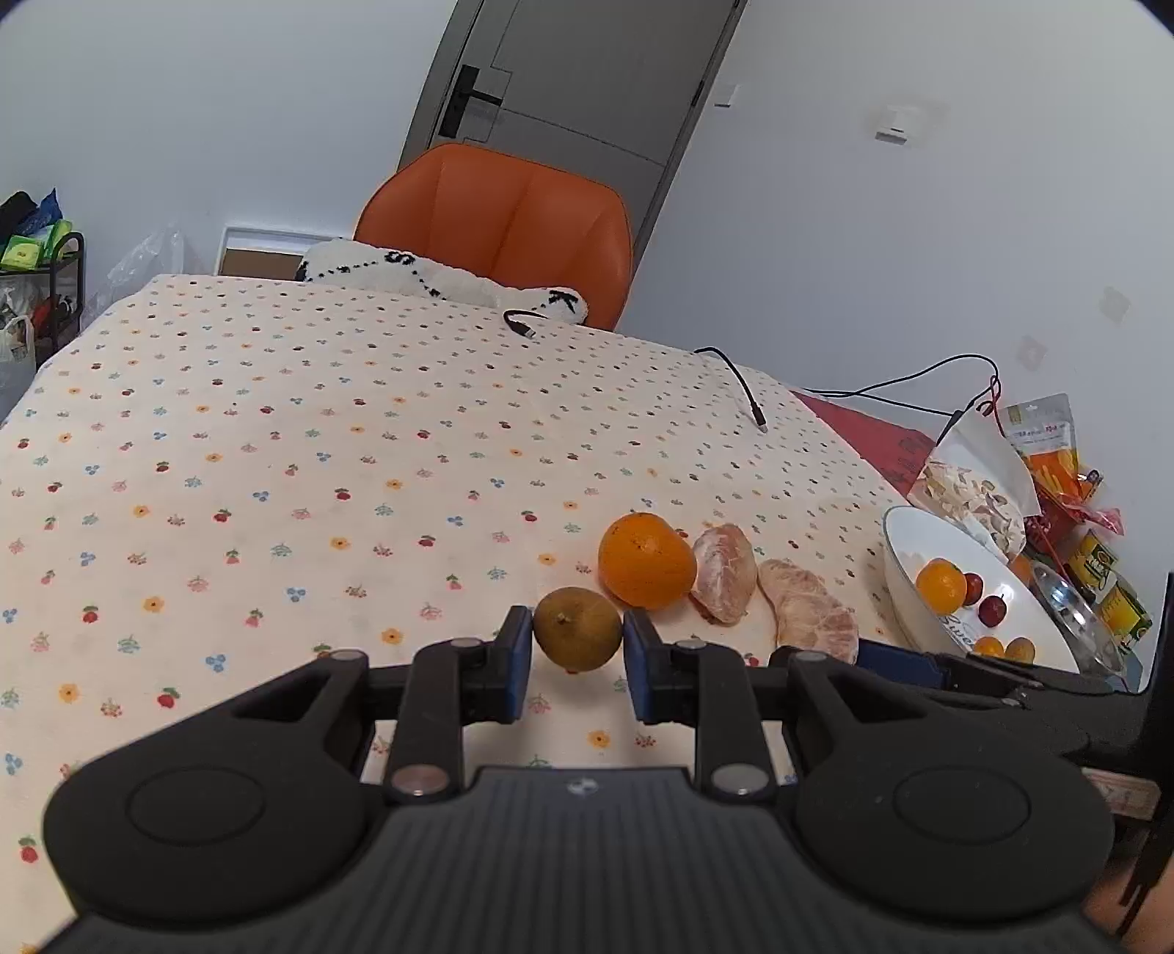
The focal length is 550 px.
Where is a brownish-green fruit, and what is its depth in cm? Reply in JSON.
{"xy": [577, 628], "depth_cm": 14.8}
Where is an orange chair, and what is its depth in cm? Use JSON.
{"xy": [500, 221], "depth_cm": 87.2}
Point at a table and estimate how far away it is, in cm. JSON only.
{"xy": [257, 441], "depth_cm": 23.2}
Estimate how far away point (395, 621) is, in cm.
18.2
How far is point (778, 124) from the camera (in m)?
1.221
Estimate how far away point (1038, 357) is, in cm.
68.8
